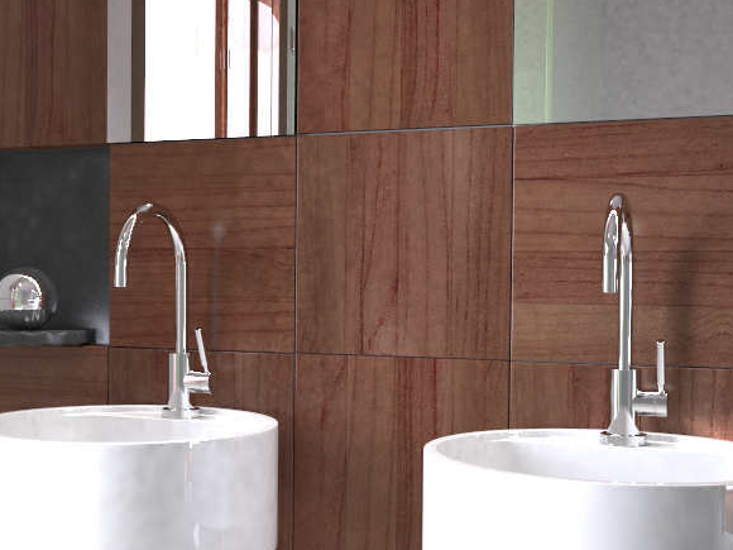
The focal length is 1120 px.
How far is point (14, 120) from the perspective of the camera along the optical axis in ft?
5.89

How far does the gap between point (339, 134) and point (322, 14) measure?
0.57ft

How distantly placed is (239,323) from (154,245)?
7.3 inches

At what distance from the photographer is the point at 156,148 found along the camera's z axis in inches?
67.4

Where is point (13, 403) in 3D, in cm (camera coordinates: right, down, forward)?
(-58, 21, 179)

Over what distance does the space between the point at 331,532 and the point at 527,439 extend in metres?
0.34

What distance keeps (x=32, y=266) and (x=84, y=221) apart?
13 centimetres

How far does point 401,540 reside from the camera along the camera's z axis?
1.58m

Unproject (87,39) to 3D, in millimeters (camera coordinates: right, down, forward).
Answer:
(-439, -370, 1751)

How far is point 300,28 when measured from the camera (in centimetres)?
164

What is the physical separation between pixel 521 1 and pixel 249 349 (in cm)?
62

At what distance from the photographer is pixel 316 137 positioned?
5.34 ft

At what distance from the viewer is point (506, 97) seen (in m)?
1.54

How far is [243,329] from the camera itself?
1662mm

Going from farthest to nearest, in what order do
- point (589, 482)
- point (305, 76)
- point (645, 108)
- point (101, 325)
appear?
point (101, 325) → point (305, 76) → point (645, 108) → point (589, 482)

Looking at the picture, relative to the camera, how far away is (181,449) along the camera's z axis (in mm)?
1312

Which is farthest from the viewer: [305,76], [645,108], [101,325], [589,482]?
[101,325]

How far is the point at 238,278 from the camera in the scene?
166cm

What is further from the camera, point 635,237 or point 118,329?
point 118,329

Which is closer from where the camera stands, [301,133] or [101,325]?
[301,133]

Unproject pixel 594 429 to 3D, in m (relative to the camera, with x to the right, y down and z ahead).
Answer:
(0.30, 0.20, 1.49)

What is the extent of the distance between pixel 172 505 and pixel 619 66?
80cm

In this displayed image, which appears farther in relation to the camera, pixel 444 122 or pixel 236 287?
pixel 236 287
